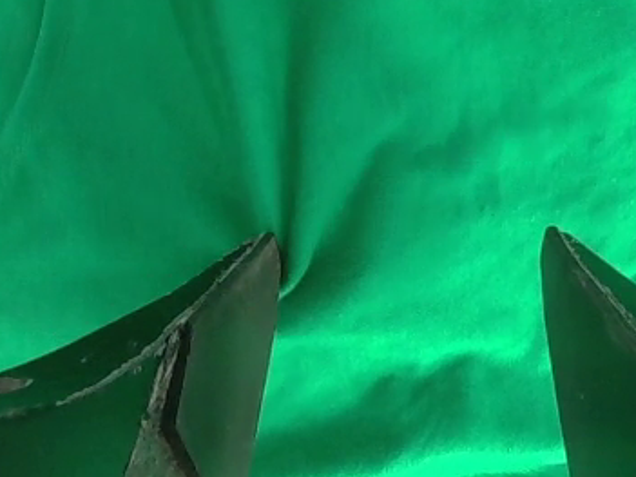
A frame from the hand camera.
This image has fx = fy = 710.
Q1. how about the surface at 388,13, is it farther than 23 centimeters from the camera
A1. No

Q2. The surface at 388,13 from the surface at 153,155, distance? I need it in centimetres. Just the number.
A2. 5.2

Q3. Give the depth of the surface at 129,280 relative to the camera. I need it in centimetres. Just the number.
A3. 14.7

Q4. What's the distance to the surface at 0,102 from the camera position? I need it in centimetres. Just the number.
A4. 12.5

